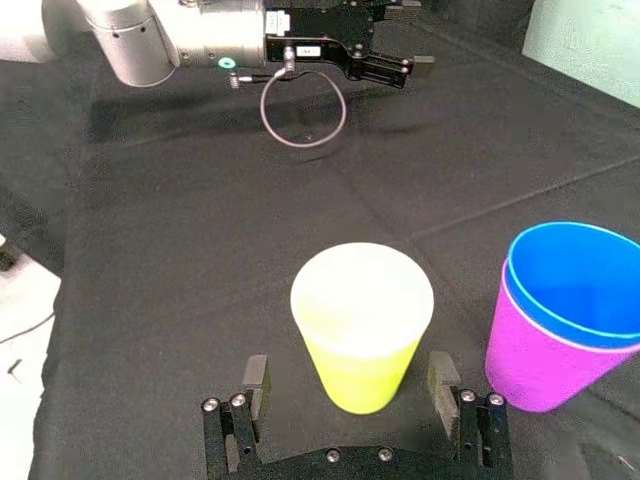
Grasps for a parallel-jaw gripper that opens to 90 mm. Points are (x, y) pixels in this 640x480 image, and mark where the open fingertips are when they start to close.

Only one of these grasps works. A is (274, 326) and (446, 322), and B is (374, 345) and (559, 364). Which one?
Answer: A

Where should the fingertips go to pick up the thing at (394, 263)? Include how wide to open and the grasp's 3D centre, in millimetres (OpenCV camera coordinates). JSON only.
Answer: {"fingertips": [[277, 331], [446, 338]], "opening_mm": 85, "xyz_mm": [18, 45, 200]}

